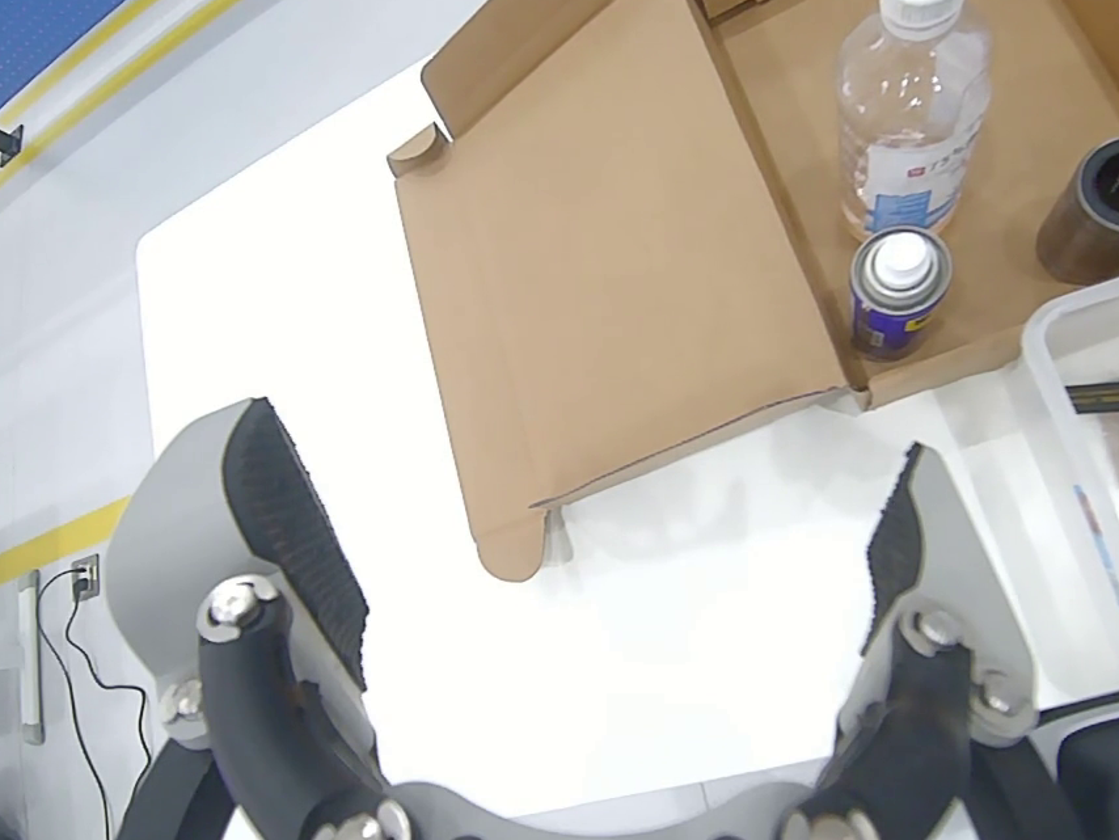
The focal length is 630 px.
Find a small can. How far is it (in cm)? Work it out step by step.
Position in the image: (900, 274)
Edges: (851, 293), (945, 293)
Apparent size = 945 - 851 = 94 px
Physical size ~ 4.1 cm
Depth = focal length * physical size / apparent size = 630 * 4.1 / 94 = 27.5 cm
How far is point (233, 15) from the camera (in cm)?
192.4
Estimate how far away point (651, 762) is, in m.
0.39
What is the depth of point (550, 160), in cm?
43.5
